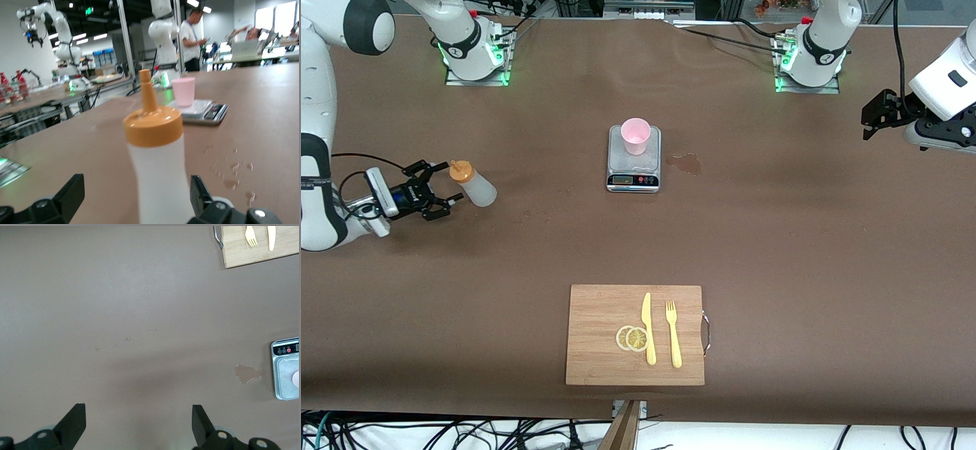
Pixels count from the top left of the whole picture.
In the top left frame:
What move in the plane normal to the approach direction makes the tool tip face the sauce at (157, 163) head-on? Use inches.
0.6 right and 0.7 up
